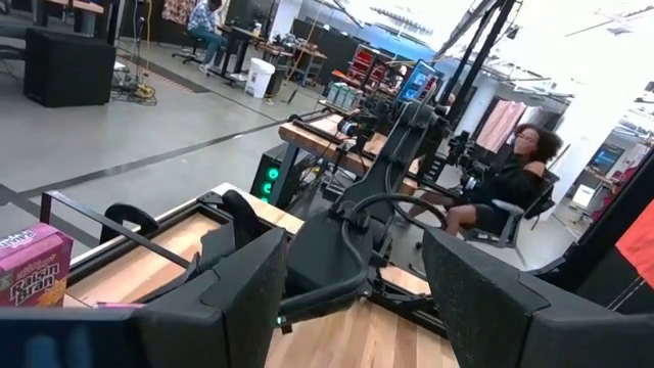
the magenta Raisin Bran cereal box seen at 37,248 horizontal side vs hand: Left.
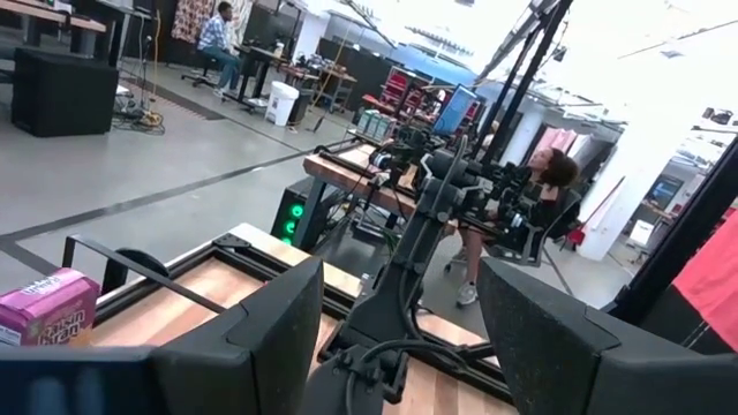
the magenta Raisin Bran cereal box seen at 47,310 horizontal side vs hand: Left.
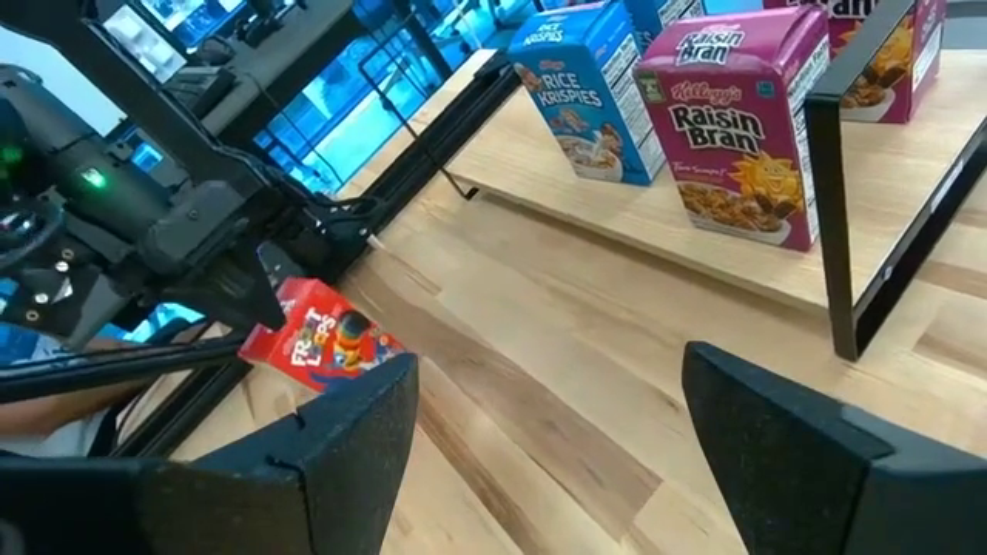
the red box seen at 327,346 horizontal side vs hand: Left.
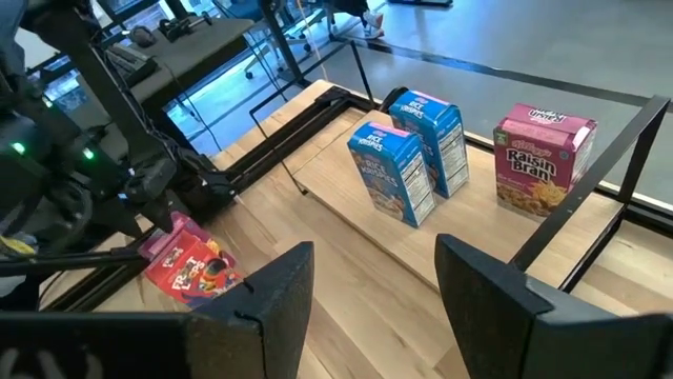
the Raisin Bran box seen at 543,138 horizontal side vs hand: Right.
